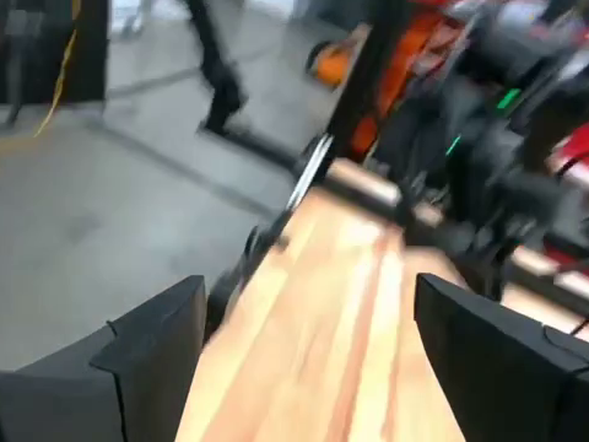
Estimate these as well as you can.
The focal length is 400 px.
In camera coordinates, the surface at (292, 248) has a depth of 64.9 cm.
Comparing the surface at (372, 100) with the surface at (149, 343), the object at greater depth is the surface at (372, 100).
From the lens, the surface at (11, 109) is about 111.2 cm away.
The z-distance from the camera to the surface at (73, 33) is 117.5 cm.
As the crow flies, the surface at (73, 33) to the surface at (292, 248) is 106.1 cm.
